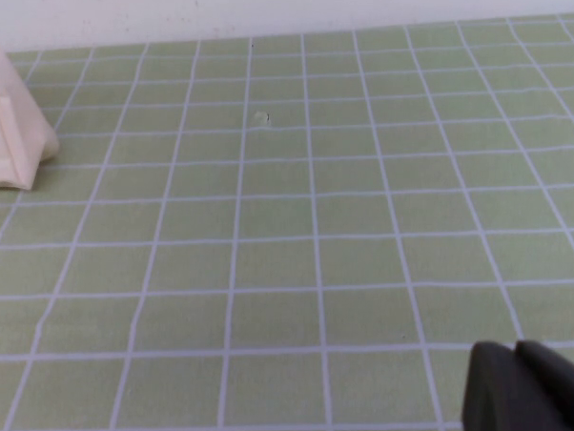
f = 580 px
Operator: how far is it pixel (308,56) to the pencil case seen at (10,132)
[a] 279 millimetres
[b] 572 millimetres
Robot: a
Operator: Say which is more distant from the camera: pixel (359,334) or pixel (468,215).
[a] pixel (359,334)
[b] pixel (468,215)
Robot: b
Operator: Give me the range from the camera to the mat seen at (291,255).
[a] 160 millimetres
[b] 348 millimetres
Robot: b
